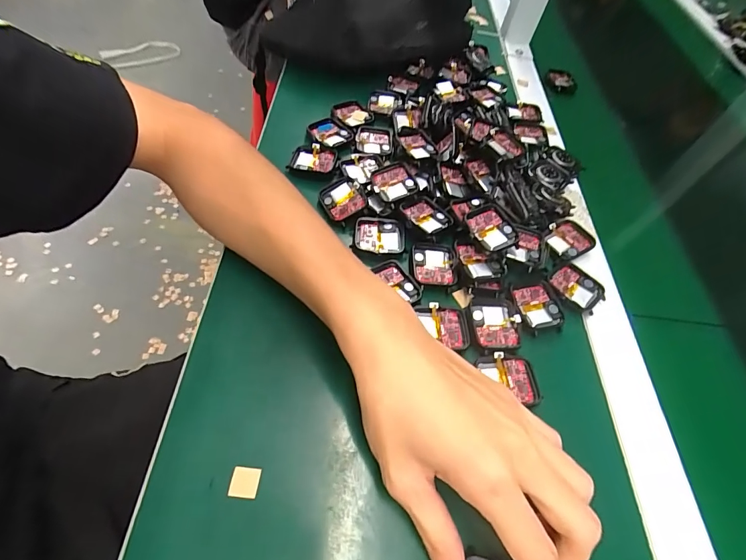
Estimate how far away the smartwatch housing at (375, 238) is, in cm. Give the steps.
Edge pixels: (353, 236), (404, 236)
Physical size ≈ 4.4 cm
Size in the image = 404 − 353 = 51 px
Focal length ≈ 390 px
Distance from the camera = focal length × physical size / size in the image = 390 × 4.4 / 51 = 33.6 cm
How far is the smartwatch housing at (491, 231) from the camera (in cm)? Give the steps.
Edge pixels: (475, 209), (505, 249)
Physical size ≈ 4.3 cm
Size in the image = √((505 − 475)² + (249 − 209)²) = 50 px
Distance from the camera = focal length × physical size / size in the image = 390 × 4.3 / 50 = 33.5 cm
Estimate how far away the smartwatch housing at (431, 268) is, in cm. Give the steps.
Edge pixels: (411, 264), (455, 264)
Physical size ≈ 3.7 cm
Size in the image = 455 − 411 = 44 px
Distance from the camera = focal length × physical size / size in the image = 390 × 3.7 / 44 = 32.8 cm
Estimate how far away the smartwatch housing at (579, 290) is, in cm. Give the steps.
Edge pixels: (553, 272), (598, 303)
Physical size ≈ 4.6 cm
Size in the image = √((598 − 553)² + (303 − 272)²) = 55 px
Distance from the camera = focal length × physical size / size in the image = 390 × 4.6 / 55 = 32.6 cm
